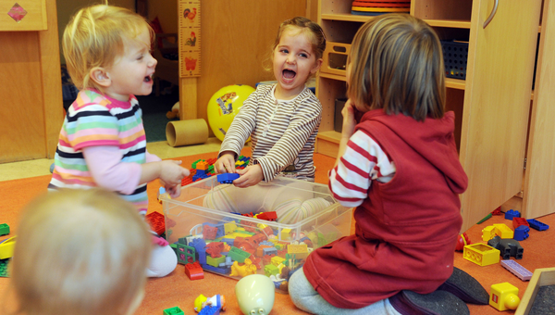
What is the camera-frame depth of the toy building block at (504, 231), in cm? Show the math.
Edges: (494, 231), (513, 231)
True span parallel to the image plane ≈ 5.5 cm
Span in the image = 513 - 494 = 19 px
Focal length ≈ 520 px
Distance = focal length × true span / span in the image = 520 × 5.5 / 19 = 150.5 cm
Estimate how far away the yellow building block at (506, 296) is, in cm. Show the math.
Edges: (489, 299), (520, 299)
True span parallel to the image plane ≈ 6.7 cm
Span in the image = 520 - 489 = 31 px
Distance = focal length × true span / span in the image = 520 × 6.7 / 31 = 112.4 cm
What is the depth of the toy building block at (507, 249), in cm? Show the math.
Edges: (487, 244), (523, 251)
True span parallel to the image plane ≈ 9.8 cm
Span in the image = √((523 - 487)² + (251 - 244)²) = 37 px
Distance = focal length × true span / span in the image = 520 × 9.8 / 37 = 137.7 cm
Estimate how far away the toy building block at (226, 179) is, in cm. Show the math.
Edges: (216, 177), (239, 177)
True span parallel to the image plane ≈ 6.0 cm
Span in the image = 239 - 216 = 23 px
Distance = focal length × true span / span in the image = 520 × 6.0 / 23 = 135.7 cm
